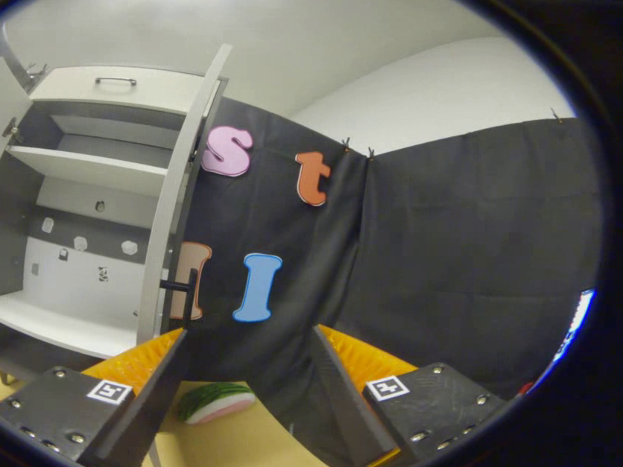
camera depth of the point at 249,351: 33.7 in
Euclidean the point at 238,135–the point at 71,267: 32.6 in
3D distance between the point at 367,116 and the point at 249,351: 66.8 in
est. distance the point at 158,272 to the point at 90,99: 20.7 in
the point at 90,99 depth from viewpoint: 11.0 in
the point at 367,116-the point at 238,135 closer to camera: the point at 238,135
